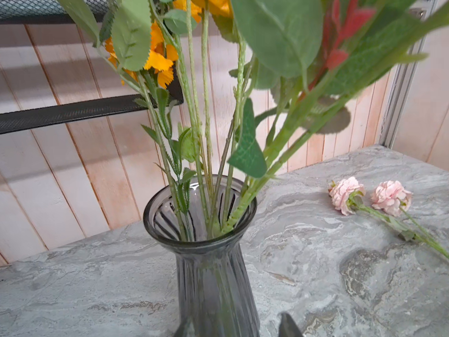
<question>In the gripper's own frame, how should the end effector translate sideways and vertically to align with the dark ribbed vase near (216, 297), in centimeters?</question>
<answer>In the gripper's own frame, pointing the fingers straight at the dark ribbed vase near (216, 297) calls for a shift of 1.9 cm left and 9.3 cm down.</answer>
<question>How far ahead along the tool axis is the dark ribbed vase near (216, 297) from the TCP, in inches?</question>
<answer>The dark ribbed vase near (216, 297) is 3.6 in ahead.</answer>
